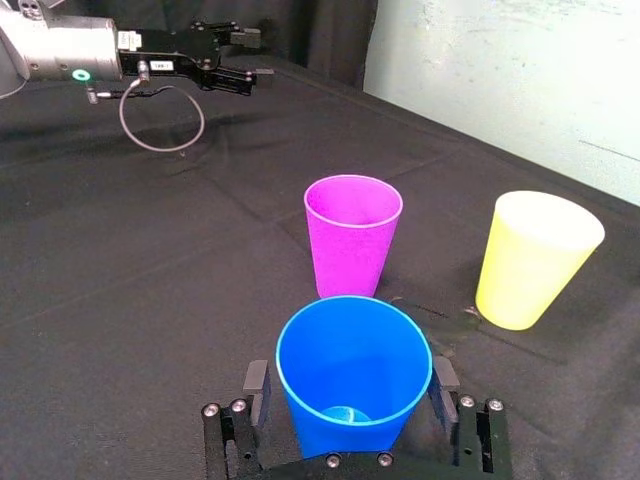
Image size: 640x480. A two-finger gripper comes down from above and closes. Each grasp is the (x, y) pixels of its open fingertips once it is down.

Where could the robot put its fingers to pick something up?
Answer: [[469, 228], [603, 278]]

